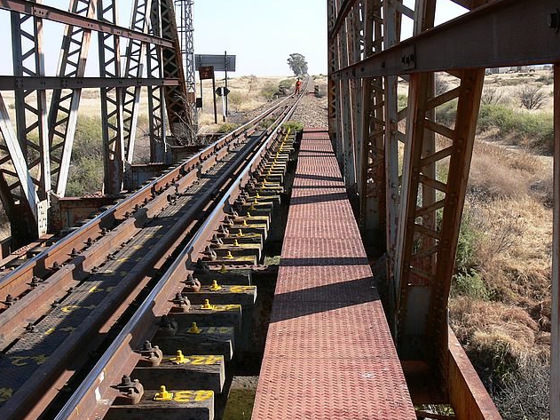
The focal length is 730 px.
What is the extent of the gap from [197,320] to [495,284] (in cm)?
740

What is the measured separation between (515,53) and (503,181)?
16.9m

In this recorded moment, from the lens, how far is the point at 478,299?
10.7 meters

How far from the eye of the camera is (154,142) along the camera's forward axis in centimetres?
2014

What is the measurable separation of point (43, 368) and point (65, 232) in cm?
497

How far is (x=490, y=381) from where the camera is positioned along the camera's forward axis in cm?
812

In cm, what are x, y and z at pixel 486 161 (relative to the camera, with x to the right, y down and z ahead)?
(593, -140, 2130)

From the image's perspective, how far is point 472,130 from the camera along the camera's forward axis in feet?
13.5

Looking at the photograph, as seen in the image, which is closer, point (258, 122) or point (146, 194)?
point (146, 194)

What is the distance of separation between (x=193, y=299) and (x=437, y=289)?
1.84 metres

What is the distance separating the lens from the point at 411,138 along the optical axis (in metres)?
4.83

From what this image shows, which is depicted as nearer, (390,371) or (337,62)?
(390,371)

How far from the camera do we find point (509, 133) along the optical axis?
31142 millimetres

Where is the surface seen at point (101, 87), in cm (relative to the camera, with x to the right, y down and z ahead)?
(-335, -230, 1366)

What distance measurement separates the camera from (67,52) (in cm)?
1160

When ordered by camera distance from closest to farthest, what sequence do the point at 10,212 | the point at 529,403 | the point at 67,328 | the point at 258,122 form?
the point at 67,328 < the point at 529,403 < the point at 10,212 < the point at 258,122

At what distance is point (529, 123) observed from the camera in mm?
30677

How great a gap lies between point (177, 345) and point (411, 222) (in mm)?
1772

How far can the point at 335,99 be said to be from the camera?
18.2 meters

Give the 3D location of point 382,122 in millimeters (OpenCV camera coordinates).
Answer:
(1149, -981, 8261)

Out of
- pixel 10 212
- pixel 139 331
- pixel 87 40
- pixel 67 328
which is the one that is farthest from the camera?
pixel 87 40

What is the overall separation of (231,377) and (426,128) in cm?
236

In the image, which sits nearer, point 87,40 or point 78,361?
point 78,361
